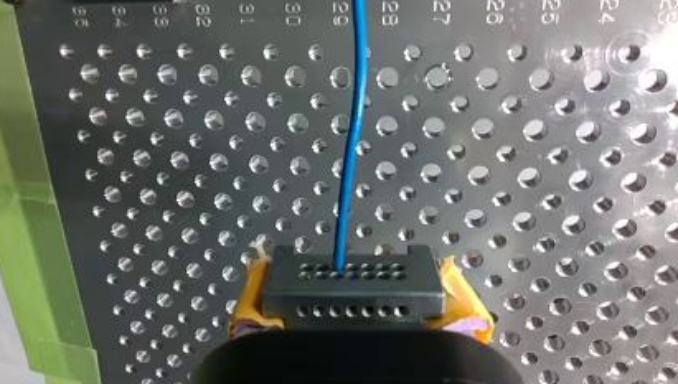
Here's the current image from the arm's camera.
So how far away from us is the spot at pixel (x=449, y=229) in this picture? I need it in mm. No need to be exact.

224

How far from the camera would you say the spot at pixel (x=499, y=78) is? I need it in mm. No need to be exact.

199

Any idea how far the spot at pixel (x=449, y=229) is from the spot at pixel (x=499, y=78)? I need it in mm. No need to be exact.

69

Give me the range from the camera to the spot at pixel (x=230, y=78). I need it in mm. No need to be exact.

223

Give me the direct distance from the spot at pixel (x=446, y=208) to the spot at pixel (x=566, y=294). I need it in mm. No need to be exact.

67

Range to the spot at pixel (x=446, y=208)? I need it in mm. No need to be exact.

221

For this image, is the spot at pixel (x=58, y=139) less than 600 millimetres away from the camera?

Yes

Find the depth of the spot at pixel (x=566, y=294). I need it in mm. No need to be exact.

222

